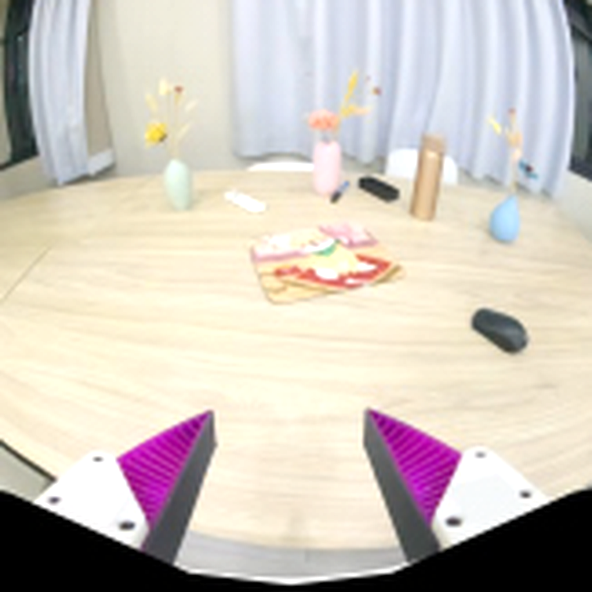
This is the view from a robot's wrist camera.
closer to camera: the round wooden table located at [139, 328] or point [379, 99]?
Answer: The round wooden table located at [139, 328] is nearer the lens.
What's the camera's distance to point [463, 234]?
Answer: 27.4 inches, roughly.
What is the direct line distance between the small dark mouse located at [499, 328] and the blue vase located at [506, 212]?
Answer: ~14.6 inches
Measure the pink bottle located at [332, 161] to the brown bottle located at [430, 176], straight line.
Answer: Estimated: 9.8 inches.
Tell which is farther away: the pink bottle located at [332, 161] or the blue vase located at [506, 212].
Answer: The pink bottle, by depth.
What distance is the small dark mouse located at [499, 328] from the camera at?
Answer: 16.6 inches or so.
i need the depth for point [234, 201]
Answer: About 31.1 inches.
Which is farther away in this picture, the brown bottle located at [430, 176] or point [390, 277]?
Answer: Probably the brown bottle located at [430, 176].
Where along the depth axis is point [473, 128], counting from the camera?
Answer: 44.8 inches.
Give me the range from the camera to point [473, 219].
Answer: The camera is 30.1 inches from point [473, 219].
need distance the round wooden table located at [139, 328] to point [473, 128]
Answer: Just about 59.3 inches.
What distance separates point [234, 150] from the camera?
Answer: It's about 52.3 inches away.
